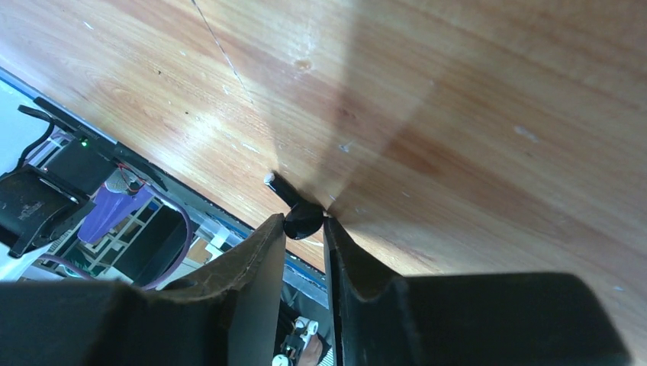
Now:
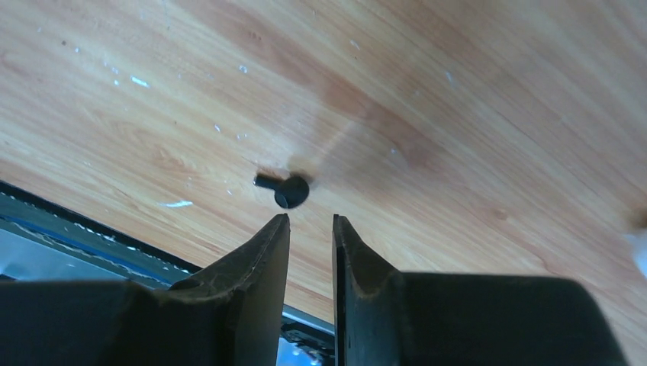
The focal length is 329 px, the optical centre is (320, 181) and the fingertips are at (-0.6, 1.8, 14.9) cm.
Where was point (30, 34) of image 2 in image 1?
[165, 104]
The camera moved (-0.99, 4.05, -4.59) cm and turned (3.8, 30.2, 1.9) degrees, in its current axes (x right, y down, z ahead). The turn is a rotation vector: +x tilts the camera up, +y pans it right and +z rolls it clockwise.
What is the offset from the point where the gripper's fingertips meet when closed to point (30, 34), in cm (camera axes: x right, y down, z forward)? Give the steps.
In image 1: (165, 104)
Lens distortion: small
Corrected for the turn = (165, 104) rotated by (-3.8, -30.2, -1.9) degrees = (-155, 101)
Shift in x = -155 - 30 = -185 px
Pixels from centre = -155 - 320 = -475 px
Depth = (focal length × move right - pixels from centre × move ahead) / shift = (329 × (-0.99) - (-475) × (-4.59)) / (-185) = (-325.71 - 2180.25) / (-185) = -2505.96 / (-185) = 13.5 cm
Right of the camera = (x - centre x) × depth / focal length = (30 - 320) × 13.5 / 329 = -11.9 cm
Down from the camera = (y - centre y) × depth / focal length = (34 - 181) × 13.5 / 329 = -6.0 cm
From the fingertips = (right, down, depth) - fingertips = (-11.9, -6.0, 13.5) - (-0.6, 1.8, 14.9) = (-11.3, -7.8, -1.4) cm
If I closed now, would that point be between the fingertips? no
